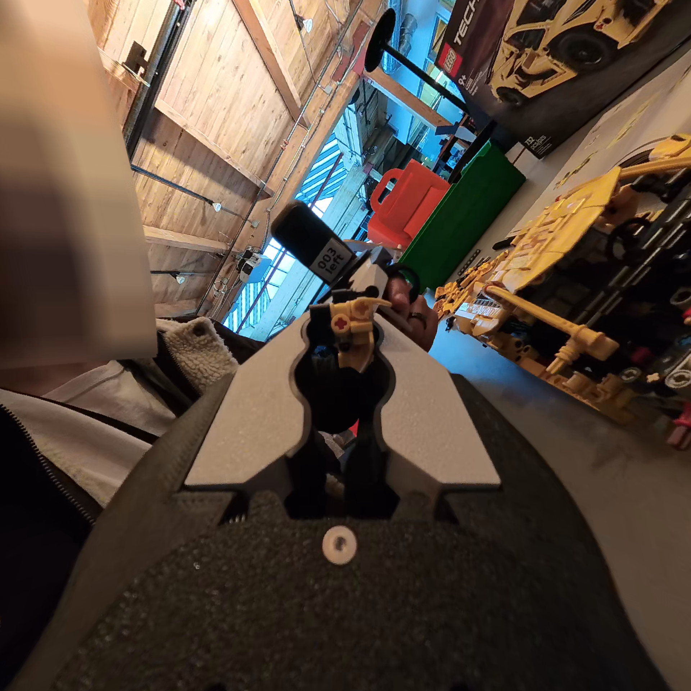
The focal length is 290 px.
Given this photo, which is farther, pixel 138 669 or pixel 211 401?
pixel 211 401

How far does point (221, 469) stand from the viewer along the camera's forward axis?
2.59 inches

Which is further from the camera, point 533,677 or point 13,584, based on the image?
point 13,584

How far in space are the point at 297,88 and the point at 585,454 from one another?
586.9 cm

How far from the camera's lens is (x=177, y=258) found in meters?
4.372

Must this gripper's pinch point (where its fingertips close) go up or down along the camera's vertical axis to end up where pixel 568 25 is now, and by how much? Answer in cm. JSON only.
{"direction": "up", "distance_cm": 38.1}

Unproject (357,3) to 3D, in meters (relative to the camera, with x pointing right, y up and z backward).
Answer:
(0.171, 4.715, -3.996)

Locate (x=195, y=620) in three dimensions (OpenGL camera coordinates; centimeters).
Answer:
(-2.2, -3.9, -4.2)

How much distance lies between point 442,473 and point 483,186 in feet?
2.112

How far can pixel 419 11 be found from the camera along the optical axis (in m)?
4.615

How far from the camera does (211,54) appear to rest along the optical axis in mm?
2929

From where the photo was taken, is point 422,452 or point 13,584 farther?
point 13,584

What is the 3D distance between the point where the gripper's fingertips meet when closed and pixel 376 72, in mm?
6271

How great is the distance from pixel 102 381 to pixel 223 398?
31.4cm

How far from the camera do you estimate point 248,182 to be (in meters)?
4.780

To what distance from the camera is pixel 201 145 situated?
11.673ft

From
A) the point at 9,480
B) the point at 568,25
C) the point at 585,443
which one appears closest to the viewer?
the point at 585,443

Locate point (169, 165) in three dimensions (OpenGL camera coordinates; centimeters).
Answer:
(-203.7, 208.7, -335.9)

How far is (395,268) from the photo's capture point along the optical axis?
0.775ft

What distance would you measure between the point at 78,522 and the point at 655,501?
0.315 meters

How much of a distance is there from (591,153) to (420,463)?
46.6 centimetres

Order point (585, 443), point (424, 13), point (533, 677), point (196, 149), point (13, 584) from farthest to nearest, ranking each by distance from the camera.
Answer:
point (424, 13) → point (196, 149) → point (13, 584) → point (585, 443) → point (533, 677)

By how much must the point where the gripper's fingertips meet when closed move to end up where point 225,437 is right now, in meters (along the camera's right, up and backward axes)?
(-0.030, -0.038, 0.079)

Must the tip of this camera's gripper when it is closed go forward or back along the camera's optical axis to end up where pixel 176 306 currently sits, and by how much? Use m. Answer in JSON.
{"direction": "forward", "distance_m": 4.738}

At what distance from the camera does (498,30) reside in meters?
0.411

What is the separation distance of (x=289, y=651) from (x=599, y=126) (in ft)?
1.890

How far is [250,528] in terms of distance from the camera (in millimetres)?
52
